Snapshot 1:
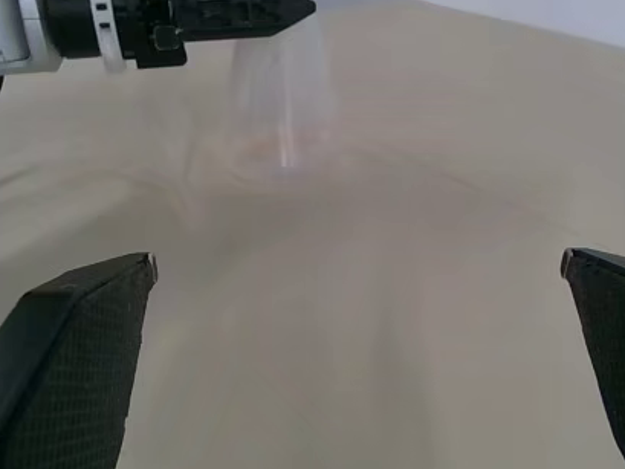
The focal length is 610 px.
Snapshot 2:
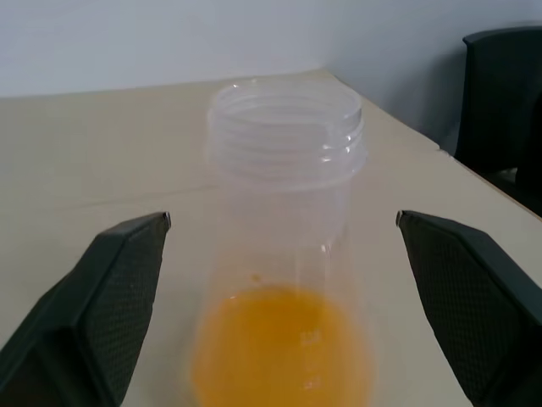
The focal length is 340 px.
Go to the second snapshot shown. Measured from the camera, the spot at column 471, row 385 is 7 cm away.
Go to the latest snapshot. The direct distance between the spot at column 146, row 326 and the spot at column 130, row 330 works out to 1 cm.
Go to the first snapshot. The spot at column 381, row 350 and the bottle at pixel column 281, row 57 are 19 cm apart.
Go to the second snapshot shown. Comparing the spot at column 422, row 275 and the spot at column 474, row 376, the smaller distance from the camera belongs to the spot at column 474, row 376.
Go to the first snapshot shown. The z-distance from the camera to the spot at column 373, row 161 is 39 cm.
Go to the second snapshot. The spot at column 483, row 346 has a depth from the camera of 6 cm.
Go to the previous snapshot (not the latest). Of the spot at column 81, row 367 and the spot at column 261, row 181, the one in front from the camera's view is the spot at column 81, row 367.
